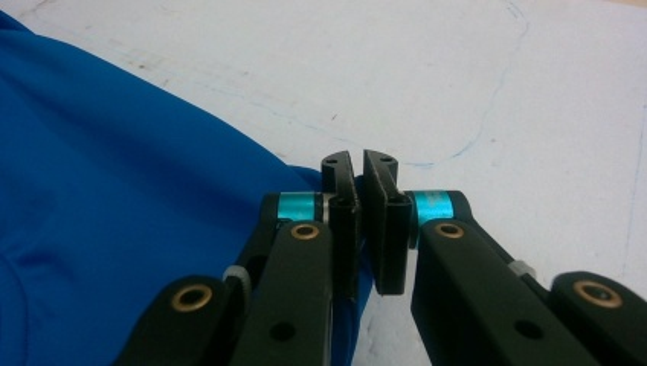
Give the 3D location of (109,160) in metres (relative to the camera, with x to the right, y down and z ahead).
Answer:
(-0.110, -0.011, 0.169)

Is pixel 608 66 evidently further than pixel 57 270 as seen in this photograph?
Yes

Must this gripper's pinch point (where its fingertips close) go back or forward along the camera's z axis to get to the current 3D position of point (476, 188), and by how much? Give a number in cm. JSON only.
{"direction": "forward", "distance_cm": 4.5}

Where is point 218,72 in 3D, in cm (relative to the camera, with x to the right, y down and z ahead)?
(-7.2, -7.6, 22.9)

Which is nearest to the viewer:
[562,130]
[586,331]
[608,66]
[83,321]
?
[586,331]

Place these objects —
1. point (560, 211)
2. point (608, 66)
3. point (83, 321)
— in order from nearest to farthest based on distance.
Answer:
point (83, 321) → point (560, 211) → point (608, 66)

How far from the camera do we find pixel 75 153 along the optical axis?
17.6 centimetres

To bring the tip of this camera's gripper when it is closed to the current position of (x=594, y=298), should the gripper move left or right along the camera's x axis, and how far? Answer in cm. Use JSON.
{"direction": "right", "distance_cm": 3.7}

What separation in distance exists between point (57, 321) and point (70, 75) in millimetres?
139

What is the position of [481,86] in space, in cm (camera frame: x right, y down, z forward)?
(9.4, -5.7, 19.7)

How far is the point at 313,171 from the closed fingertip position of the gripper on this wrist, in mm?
58

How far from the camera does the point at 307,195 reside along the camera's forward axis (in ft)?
0.31

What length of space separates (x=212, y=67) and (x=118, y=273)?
0.500 feet

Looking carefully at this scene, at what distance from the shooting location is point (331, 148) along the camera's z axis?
0.18 m

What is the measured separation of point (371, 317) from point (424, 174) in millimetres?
74

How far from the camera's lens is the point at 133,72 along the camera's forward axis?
0.24 metres

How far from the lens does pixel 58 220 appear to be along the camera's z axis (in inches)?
6.14

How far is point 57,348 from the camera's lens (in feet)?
0.38

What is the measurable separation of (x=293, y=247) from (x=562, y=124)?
17.6cm

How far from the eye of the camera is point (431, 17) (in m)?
0.24

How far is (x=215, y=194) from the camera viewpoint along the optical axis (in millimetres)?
150

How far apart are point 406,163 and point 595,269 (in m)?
0.09

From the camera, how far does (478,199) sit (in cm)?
15.4

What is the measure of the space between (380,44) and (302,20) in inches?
2.73

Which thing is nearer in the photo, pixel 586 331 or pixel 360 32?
pixel 586 331

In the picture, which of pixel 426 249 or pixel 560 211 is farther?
pixel 560 211

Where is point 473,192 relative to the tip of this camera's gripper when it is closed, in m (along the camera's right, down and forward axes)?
(0.062, -0.002, 0.044)
